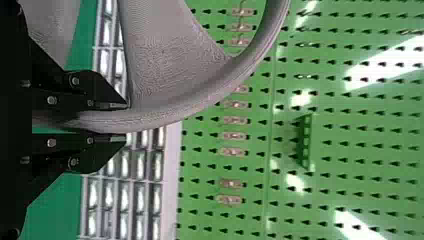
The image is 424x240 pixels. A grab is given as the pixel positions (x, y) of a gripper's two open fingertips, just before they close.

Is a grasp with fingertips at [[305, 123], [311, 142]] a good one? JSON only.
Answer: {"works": false, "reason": "too_narrow"}

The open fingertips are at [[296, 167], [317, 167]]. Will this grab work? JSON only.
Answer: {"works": false, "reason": "off_balance"}

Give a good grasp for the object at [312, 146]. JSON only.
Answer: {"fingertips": [[296, 136], [320, 138]]}

